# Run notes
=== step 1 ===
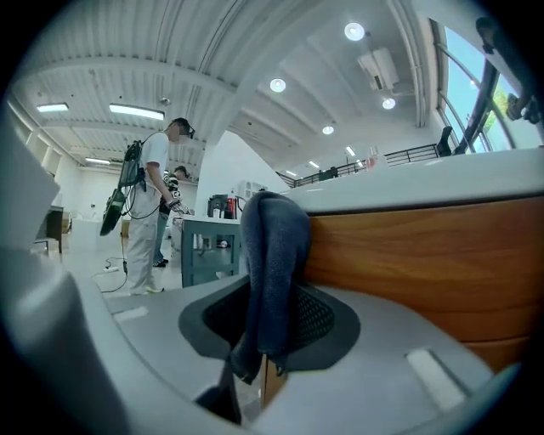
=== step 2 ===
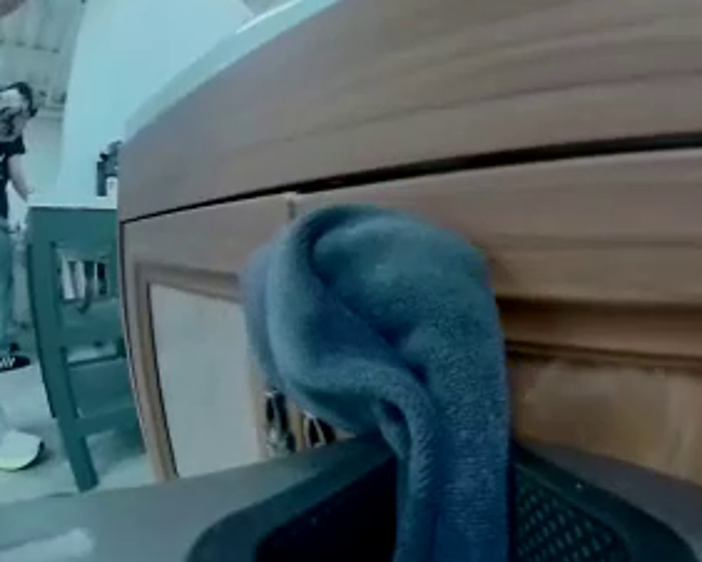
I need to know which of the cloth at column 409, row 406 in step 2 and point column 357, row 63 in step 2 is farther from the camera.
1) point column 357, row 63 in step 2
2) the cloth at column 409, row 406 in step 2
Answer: 1)
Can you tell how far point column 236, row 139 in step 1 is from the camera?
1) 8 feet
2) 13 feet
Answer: 2)
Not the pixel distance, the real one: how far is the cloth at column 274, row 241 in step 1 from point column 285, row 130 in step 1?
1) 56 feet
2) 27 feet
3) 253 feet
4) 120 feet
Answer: 2)
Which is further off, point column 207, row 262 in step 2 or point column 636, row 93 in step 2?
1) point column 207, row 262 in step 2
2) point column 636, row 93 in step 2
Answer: 1)
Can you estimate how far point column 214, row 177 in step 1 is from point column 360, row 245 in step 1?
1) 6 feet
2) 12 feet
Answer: 2)
